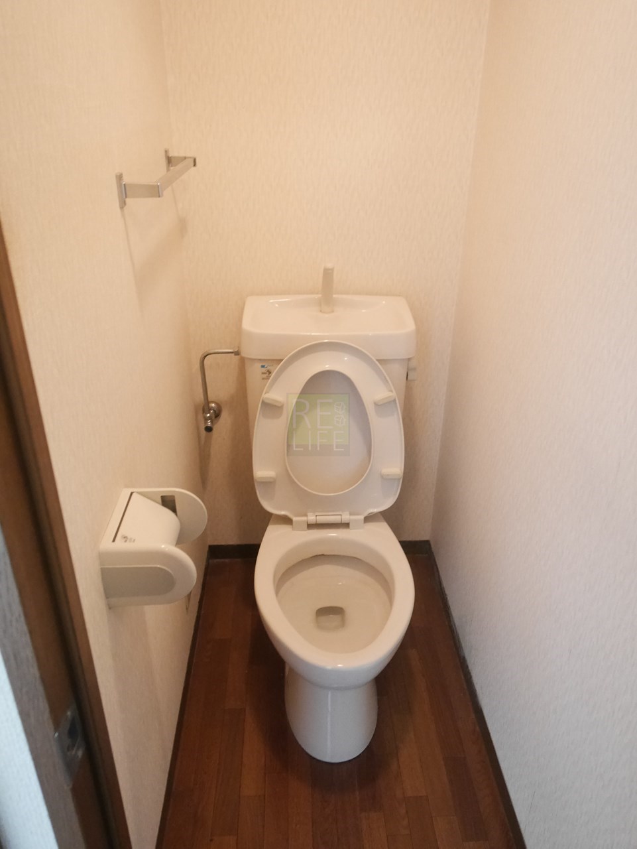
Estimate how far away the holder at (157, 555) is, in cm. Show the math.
Endpoints: (152, 489), (152, 605)
Actual span ≈ 18.3 cm
Apparent span = 605 - 489 = 116 px
Focal length ≈ 640 px
Depth = focal length * actual span / apparent span = 640 * 18.3 / 116 = 101.0 cm
